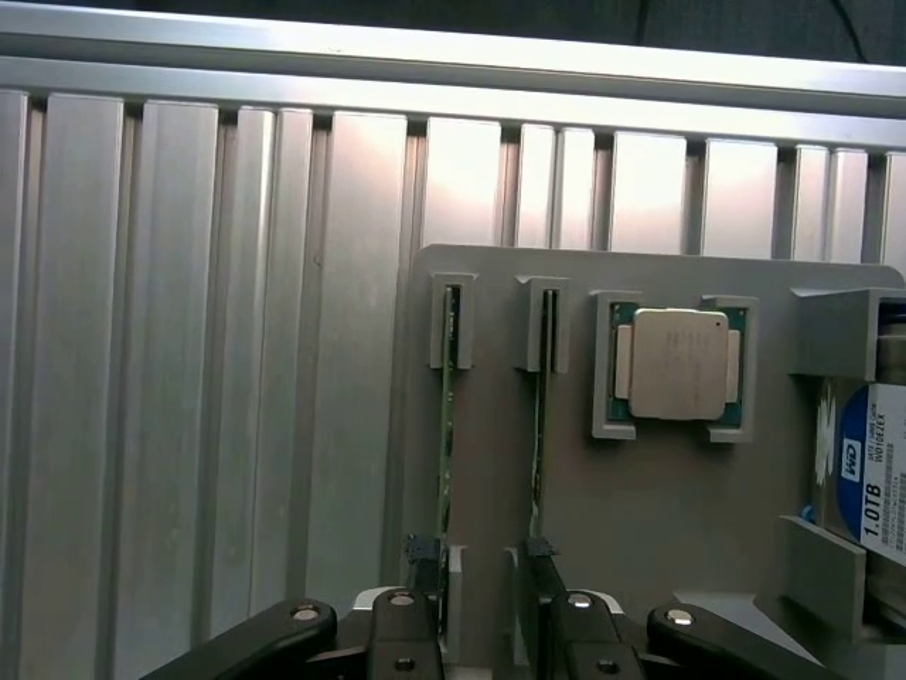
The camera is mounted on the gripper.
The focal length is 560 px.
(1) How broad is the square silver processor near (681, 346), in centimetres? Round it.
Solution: 4 cm.
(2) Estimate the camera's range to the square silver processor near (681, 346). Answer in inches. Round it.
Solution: 9 in.
